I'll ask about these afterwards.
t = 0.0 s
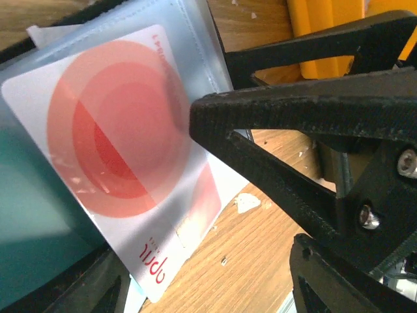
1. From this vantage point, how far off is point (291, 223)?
226 millimeters.
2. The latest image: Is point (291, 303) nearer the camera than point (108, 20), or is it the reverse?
Point (108, 20).
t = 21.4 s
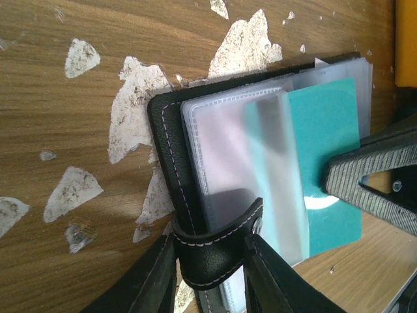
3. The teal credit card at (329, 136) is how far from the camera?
114 millimeters.
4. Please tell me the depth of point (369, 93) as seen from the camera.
167 millimeters.
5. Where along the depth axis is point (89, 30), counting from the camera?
72 millimeters.
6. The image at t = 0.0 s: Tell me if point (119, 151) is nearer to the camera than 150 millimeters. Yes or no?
Yes.
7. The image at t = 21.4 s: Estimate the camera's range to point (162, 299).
82 millimeters.
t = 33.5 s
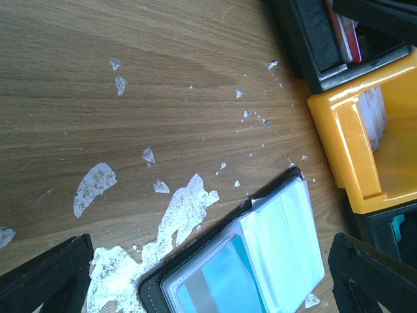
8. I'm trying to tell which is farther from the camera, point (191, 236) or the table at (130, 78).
Point (191, 236).
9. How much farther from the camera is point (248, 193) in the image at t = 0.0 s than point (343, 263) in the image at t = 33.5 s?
82 millimeters.
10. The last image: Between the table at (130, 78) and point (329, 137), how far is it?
162 millimeters.
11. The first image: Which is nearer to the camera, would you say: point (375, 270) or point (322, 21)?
Point (375, 270).
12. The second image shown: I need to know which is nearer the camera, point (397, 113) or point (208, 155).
Point (208, 155).
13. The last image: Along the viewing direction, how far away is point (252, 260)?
174 millimeters.
